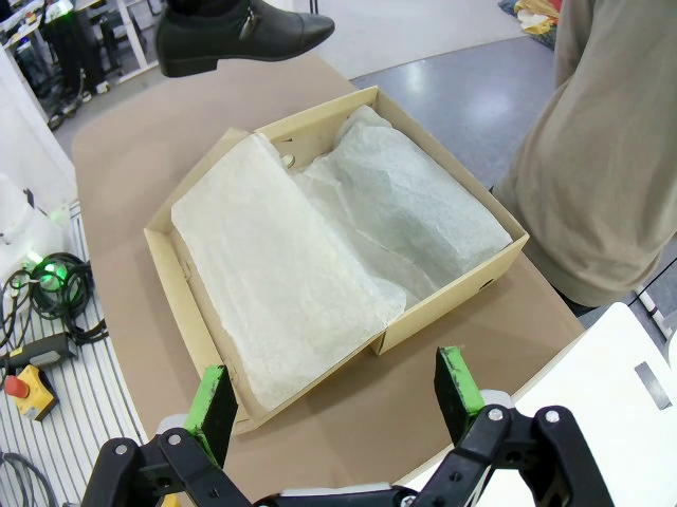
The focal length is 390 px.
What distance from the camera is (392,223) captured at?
495 mm

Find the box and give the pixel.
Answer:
[456,301]

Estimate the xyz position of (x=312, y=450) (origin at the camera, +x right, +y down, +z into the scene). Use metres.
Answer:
(-0.024, 0.218, 0.419)

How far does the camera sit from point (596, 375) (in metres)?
0.305

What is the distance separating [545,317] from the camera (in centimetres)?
45.3

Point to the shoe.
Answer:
[244, 31]

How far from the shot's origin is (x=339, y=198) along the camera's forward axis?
1.814 ft

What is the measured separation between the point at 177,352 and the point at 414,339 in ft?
1.064

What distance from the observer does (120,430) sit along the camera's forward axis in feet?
1.801

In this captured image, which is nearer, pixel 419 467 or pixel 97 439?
pixel 419 467

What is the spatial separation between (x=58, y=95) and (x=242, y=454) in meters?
3.292

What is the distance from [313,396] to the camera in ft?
1.489

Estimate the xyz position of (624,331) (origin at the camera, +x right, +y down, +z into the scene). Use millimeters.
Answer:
(296, 66, 309)

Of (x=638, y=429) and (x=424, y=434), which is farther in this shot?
(x=424, y=434)

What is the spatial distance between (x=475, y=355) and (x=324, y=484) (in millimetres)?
239

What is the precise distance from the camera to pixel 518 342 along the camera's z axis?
0.444 m

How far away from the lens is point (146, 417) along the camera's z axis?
46.4 cm

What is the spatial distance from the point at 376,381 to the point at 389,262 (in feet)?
0.508

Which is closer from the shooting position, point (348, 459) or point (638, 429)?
point (638, 429)
